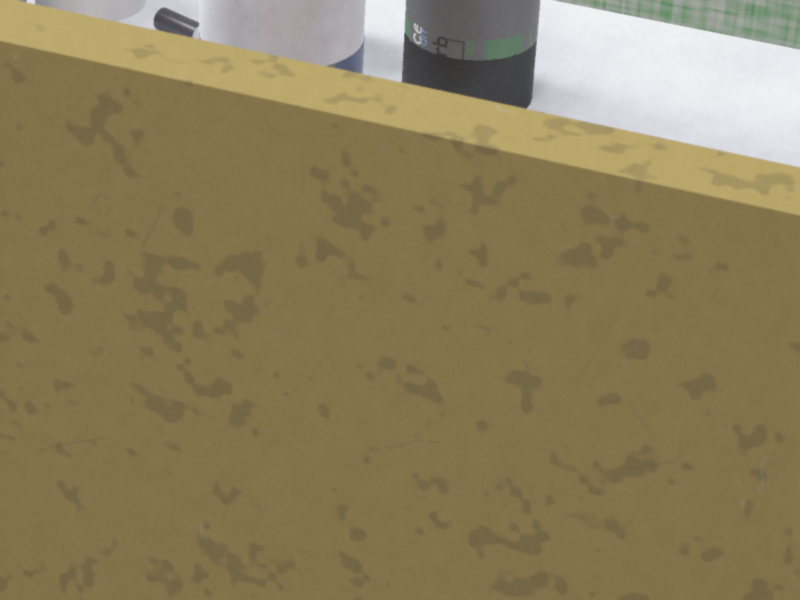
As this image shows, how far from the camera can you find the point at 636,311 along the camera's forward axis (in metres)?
0.521

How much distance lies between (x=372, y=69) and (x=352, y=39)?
0.326m

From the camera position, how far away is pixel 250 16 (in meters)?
1.092

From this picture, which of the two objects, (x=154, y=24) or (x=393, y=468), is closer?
(x=393, y=468)

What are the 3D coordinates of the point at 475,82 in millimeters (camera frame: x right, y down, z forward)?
(42, -122, 1377)

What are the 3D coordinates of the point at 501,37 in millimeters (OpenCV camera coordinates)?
(56, -146, 1365)

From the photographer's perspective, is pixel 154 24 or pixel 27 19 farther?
pixel 154 24

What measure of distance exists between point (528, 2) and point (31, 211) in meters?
0.828

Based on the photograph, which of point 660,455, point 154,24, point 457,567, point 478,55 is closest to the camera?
point 660,455

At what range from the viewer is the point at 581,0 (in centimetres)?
166.2

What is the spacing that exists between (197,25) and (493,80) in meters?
0.189

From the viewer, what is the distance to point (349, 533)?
1.902 feet

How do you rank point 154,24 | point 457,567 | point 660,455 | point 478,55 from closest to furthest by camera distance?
point 660,455 → point 457,567 → point 478,55 → point 154,24

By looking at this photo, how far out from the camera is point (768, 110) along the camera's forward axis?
1.422 m

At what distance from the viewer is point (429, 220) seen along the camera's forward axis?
0.528 m

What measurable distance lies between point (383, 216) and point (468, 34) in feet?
2.755

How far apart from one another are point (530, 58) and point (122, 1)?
0.848ft

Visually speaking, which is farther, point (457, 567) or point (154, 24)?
point (154, 24)

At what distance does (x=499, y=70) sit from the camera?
4.515ft

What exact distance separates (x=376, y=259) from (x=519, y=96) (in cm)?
86.8

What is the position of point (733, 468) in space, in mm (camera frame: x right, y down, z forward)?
(72, 36, 532)

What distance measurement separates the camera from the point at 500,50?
1369 mm

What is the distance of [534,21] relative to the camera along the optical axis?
1.380 metres
